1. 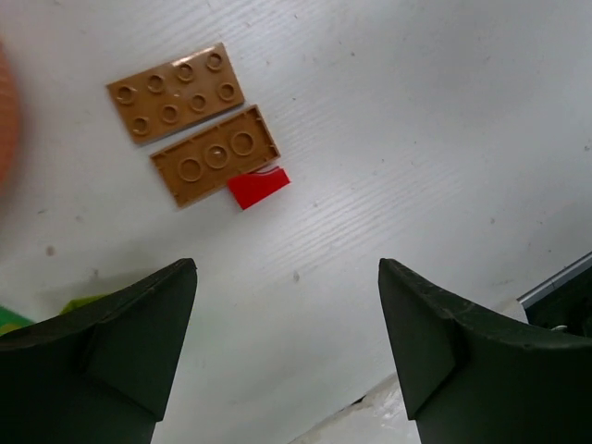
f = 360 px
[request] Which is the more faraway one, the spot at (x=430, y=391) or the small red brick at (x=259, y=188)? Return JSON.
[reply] {"value": "small red brick at (x=259, y=188)"}
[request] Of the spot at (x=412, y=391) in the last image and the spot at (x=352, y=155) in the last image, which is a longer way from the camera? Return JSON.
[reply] {"value": "spot at (x=352, y=155) in the last image"}
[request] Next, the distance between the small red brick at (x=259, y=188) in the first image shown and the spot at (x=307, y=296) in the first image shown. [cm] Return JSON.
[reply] {"value_cm": 8.4}
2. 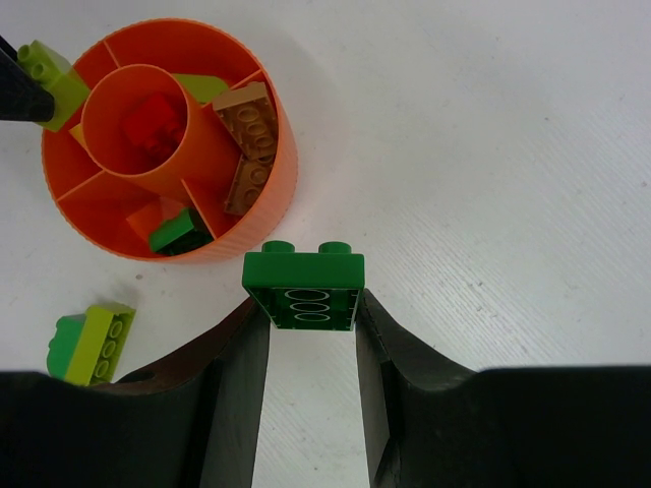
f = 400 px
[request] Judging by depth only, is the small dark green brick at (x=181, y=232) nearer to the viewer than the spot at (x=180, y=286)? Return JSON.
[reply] {"value": true}
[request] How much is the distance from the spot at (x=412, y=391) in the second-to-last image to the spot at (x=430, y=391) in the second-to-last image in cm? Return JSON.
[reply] {"value_cm": 1.6}
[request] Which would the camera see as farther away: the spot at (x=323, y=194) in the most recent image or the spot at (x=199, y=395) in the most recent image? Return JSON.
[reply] {"value": "spot at (x=323, y=194) in the most recent image"}
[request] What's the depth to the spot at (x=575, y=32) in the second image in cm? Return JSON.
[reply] {"value_cm": 31.4}
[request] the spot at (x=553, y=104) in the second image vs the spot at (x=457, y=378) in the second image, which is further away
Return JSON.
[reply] {"value": "spot at (x=553, y=104) in the second image"}
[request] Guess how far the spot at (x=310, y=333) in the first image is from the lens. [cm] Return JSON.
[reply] {"value_cm": 25.1}
